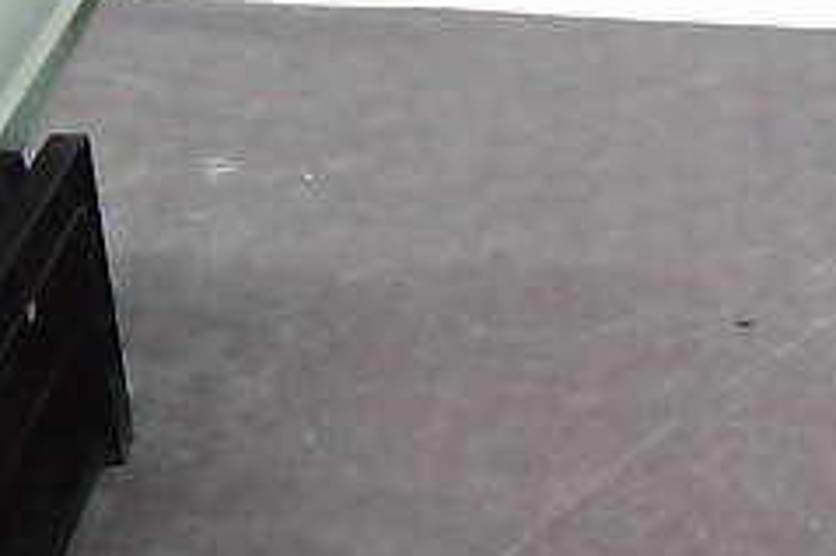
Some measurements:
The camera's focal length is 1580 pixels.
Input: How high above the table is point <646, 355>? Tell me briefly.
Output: Its height is 0.0 inches.
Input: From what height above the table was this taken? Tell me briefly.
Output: The camera is at 8.2 inches.
